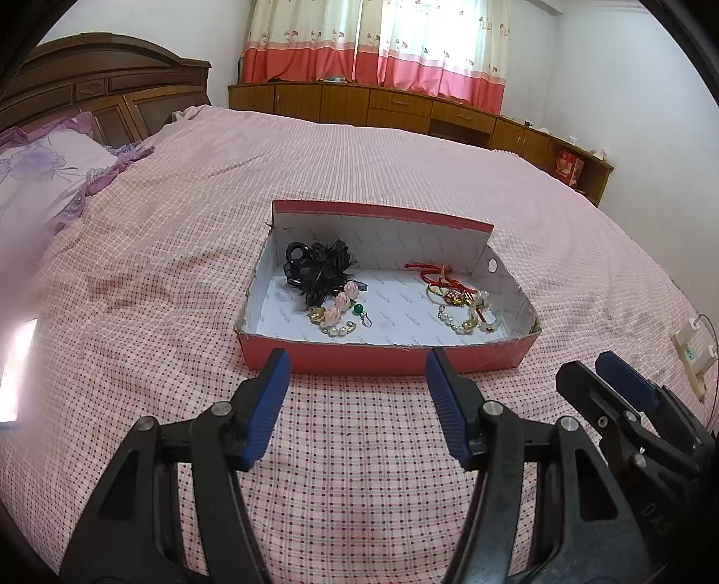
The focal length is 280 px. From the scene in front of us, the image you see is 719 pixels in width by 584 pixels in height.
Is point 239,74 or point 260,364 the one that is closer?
point 260,364

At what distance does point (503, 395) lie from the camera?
0.214 metres

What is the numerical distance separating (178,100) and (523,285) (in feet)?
5.197

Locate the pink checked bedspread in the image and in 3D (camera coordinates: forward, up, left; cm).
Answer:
(360,472), at (15.8, -12.8, -0.4)

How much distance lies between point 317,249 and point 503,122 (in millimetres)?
2466

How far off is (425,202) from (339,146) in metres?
0.447

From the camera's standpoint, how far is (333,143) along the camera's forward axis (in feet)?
2.748

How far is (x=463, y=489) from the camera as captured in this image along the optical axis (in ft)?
0.482

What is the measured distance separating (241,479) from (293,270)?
0.209m

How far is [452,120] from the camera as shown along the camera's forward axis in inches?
74.88

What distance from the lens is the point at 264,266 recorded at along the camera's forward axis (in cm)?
28.0

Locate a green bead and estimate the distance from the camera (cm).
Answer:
(358, 308), 28.3 cm

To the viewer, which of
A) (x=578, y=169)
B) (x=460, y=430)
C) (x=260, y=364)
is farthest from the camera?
(x=578, y=169)

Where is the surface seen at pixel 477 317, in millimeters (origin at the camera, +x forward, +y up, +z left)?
(293, -36, -140)

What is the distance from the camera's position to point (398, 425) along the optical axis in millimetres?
191

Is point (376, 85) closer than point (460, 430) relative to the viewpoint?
No

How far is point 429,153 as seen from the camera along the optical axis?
876 millimetres

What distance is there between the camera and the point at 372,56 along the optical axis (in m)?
1.749

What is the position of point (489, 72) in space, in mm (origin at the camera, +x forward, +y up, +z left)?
(1765, 2009, -1257)

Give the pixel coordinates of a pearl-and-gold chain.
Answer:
[473, 319]
